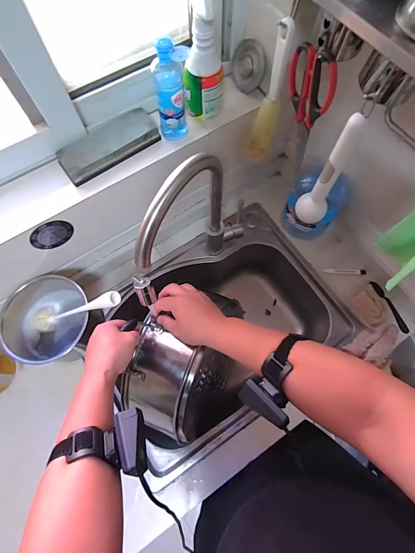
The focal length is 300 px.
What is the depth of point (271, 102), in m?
0.521
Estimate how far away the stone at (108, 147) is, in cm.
54.3
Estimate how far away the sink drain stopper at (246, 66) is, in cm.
58.7
